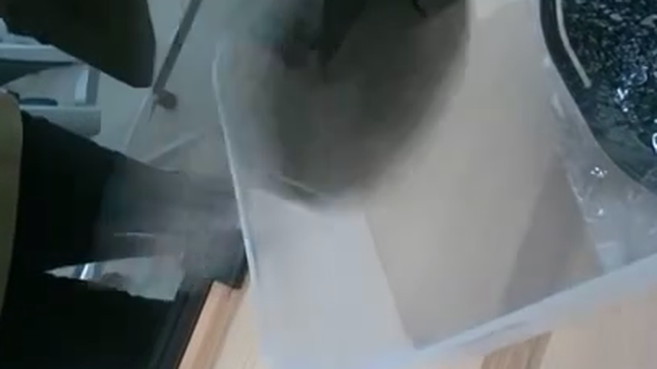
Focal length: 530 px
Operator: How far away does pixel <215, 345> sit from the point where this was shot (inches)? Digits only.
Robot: 9.4
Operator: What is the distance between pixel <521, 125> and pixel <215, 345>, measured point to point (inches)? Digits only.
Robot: 6.3
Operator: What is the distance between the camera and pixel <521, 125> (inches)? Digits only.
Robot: 7.3
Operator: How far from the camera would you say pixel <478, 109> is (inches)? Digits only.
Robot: 7.8
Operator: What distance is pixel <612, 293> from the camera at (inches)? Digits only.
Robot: 6.3
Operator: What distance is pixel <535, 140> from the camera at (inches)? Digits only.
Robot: 7.2
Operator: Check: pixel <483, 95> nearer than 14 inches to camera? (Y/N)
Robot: Y.
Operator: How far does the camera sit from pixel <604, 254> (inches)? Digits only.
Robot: 6.4
